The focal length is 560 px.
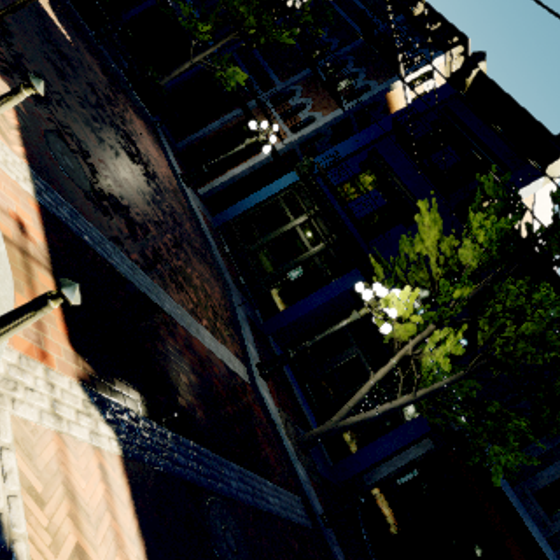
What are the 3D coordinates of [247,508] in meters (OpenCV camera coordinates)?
(-0.40, 3.00, 7.43)

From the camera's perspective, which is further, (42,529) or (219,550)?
(219,550)

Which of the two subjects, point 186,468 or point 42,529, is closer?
point 42,529

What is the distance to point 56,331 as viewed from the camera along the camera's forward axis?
525 centimetres

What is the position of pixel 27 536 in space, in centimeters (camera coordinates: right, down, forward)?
(-150, 153, 348)

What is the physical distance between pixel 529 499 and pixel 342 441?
16.0ft

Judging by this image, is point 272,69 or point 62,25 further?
point 272,69

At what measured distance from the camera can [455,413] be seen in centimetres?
1204

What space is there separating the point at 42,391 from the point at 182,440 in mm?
2448

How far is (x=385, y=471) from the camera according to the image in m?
14.7

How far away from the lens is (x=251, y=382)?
11869 millimetres

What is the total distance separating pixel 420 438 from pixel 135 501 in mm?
11171

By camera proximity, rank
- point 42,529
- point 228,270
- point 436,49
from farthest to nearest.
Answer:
point 436,49
point 228,270
point 42,529

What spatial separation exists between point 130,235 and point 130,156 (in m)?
4.58

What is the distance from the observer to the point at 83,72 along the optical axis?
44.9 ft

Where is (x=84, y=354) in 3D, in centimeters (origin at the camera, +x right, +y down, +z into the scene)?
(-184, 71, 552)

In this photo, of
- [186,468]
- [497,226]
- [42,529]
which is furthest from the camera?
[497,226]

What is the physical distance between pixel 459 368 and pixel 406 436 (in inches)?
98.9

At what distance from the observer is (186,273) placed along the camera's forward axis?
1202cm

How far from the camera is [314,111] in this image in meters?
22.2

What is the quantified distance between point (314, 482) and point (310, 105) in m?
15.5

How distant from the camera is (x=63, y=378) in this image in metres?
4.90

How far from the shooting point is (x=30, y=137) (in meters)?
7.58
